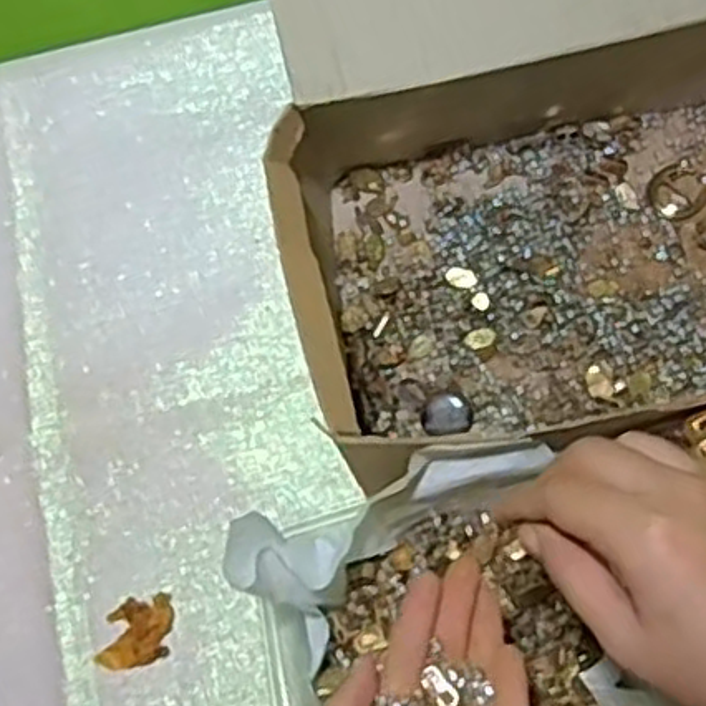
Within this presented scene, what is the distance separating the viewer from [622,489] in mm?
326

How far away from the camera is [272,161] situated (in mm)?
507

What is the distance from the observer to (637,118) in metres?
0.591

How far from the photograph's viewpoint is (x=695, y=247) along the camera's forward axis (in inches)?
22.04

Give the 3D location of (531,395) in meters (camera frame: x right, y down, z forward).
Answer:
(0.100, 0.022, 0.543)

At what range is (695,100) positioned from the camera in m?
0.593

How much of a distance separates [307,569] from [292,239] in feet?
0.515

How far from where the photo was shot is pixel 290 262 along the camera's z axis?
0.485 metres

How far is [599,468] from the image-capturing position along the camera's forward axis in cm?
33.9

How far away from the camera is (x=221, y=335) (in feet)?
1.950

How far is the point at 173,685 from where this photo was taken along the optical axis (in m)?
0.529

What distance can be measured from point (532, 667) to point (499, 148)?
0.998 feet

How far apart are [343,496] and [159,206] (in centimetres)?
21.9

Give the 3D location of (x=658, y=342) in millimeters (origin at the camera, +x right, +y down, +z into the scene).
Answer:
(172, -7, 539)

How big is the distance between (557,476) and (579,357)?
0.686 ft

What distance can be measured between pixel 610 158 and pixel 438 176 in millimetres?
106

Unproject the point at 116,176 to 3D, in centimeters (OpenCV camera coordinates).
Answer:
(-14.6, -11.4, 64.2)
